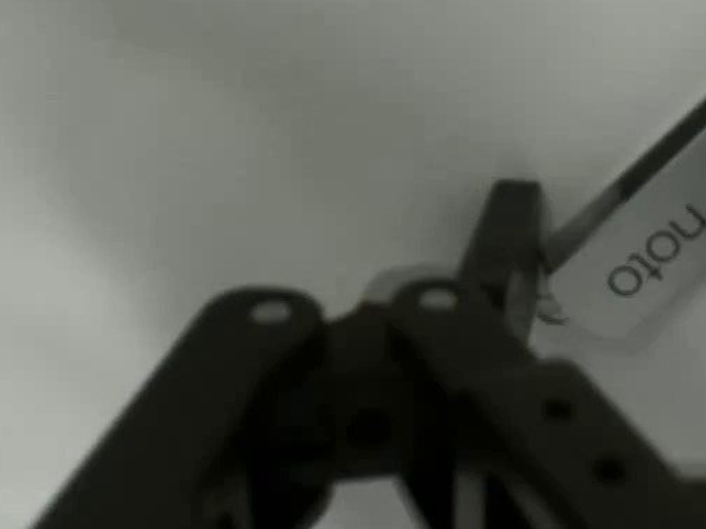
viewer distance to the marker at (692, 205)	15.9 centimeters
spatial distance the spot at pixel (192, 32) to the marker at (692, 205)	8.3 centimeters
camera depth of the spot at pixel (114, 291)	17.5 centimeters
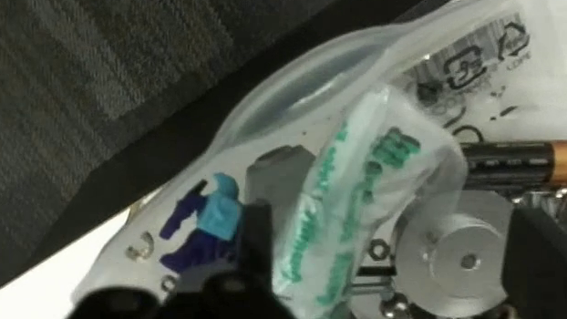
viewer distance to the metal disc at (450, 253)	20.7 centimeters
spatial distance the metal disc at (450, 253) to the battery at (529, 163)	3.6 centimeters
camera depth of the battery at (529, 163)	20.3 centimeters
